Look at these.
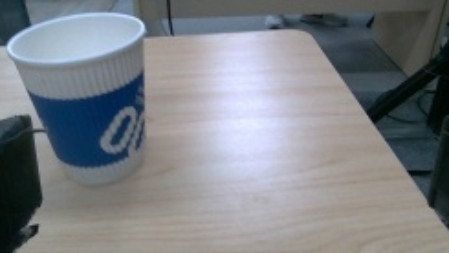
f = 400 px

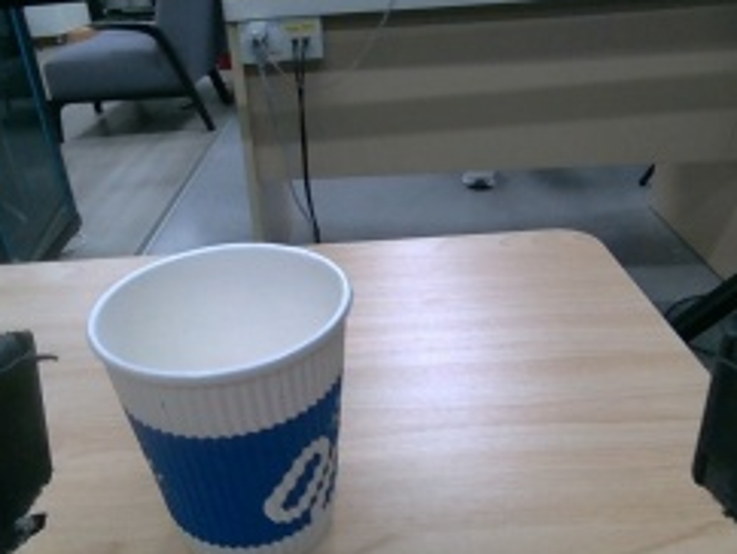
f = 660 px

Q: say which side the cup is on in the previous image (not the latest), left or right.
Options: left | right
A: left
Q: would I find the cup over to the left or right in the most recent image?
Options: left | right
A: left
